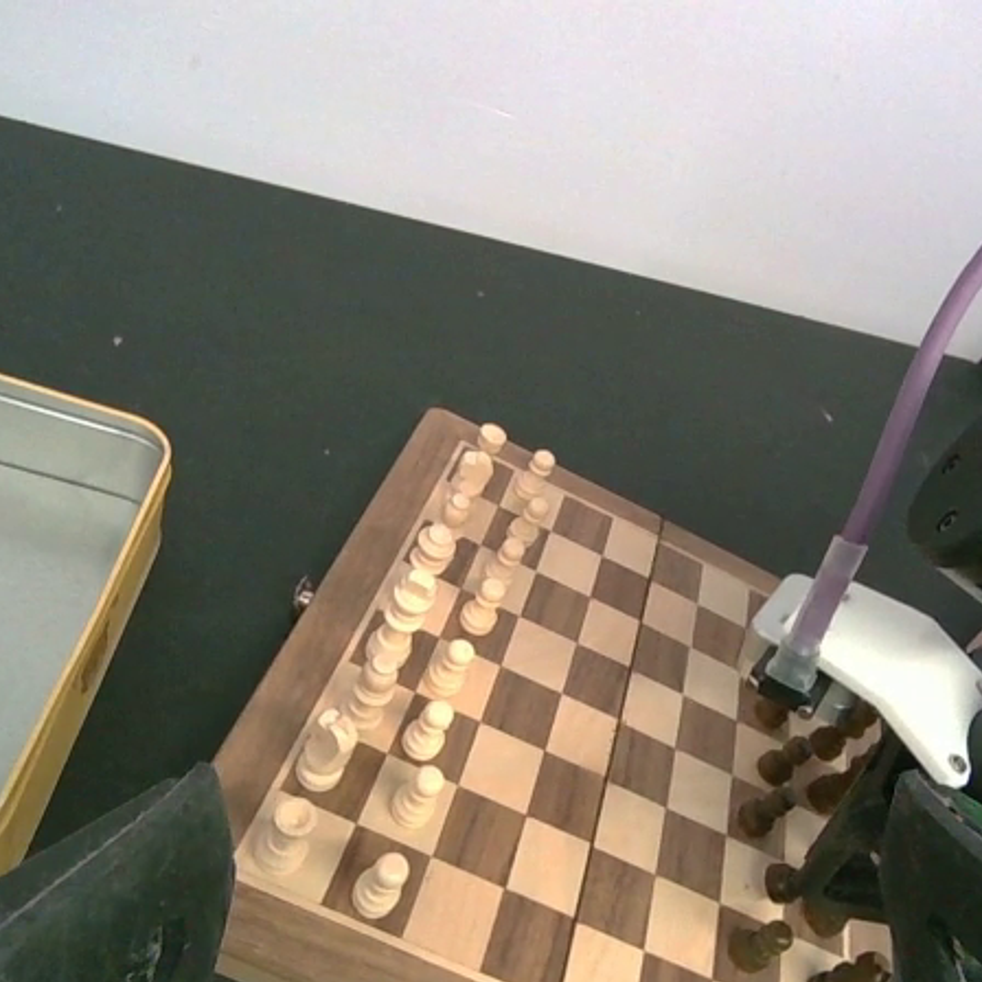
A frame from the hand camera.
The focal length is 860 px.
what's the forward distance to the dark brown chessman @ x=862, y=980 from the fingertips along the gripper's pointing direction
A rough figure will do. -> 142 mm from the fingertips.
How far is the fingertip position from the board @ x=584, y=875? A rough figure will do. -> The board @ x=584, y=875 is 255 mm away.
Tell me the sideways offset of the dark brown chessman @ x=862, y=980 relative to the end effector. A rough figure will do. -> That's 111 mm right.
distance gripper fingertips→the tin tray @ x=5, y=494? A rough figure will do. -> Around 354 mm to the tin tray @ x=5, y=494.
how much up/down does the arm need to go, in the end effector's frame, to face the dark brown chessman @ x=862, y=980 straight on
A rough figure will do. -> 215 mm down in the tool frame.
